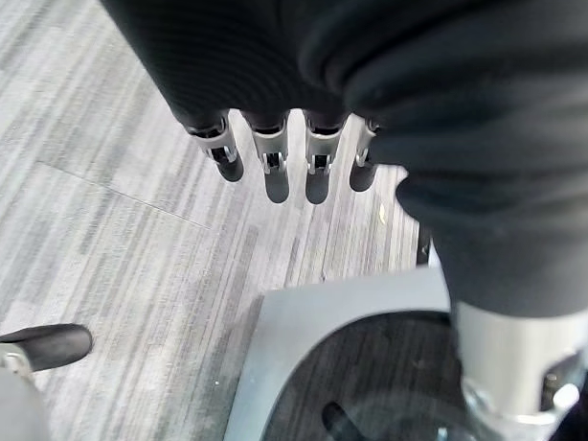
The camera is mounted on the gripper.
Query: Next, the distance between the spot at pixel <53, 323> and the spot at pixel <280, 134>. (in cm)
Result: about 53.9 centimeters
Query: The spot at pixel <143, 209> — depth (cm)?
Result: about 57.2 centimeters
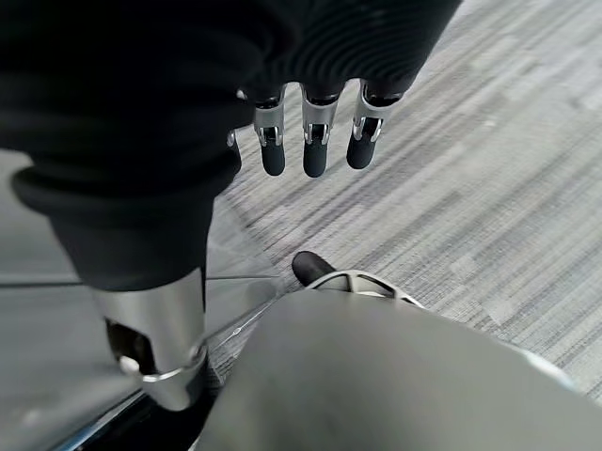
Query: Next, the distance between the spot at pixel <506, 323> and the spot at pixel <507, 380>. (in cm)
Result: about 58.0 centimeters
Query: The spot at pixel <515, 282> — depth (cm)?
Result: about 57.2 centimeters
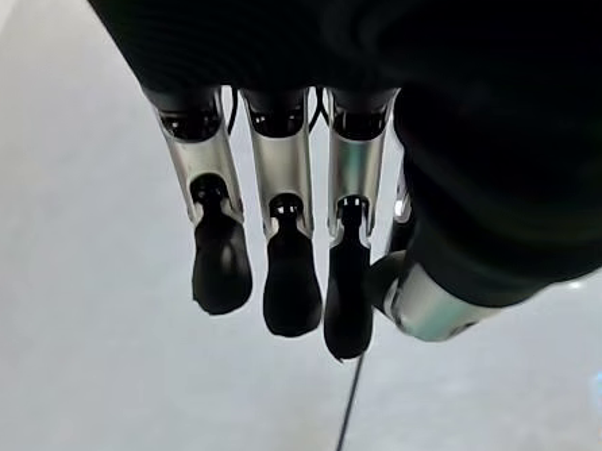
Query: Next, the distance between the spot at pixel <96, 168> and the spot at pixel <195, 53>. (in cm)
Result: about 78.6 centimeters
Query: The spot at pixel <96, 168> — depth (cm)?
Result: about 77.2 centimeters
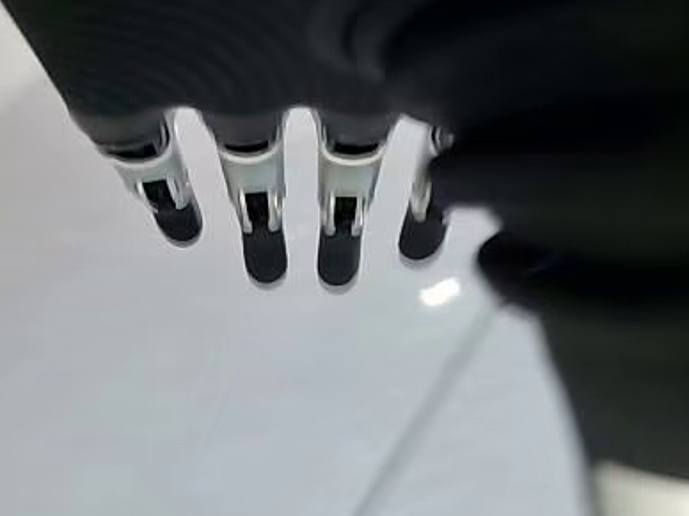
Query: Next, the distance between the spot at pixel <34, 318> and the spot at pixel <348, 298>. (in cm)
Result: about 39.1 centimeters
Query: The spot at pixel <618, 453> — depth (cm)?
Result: about 13.6 centimeters
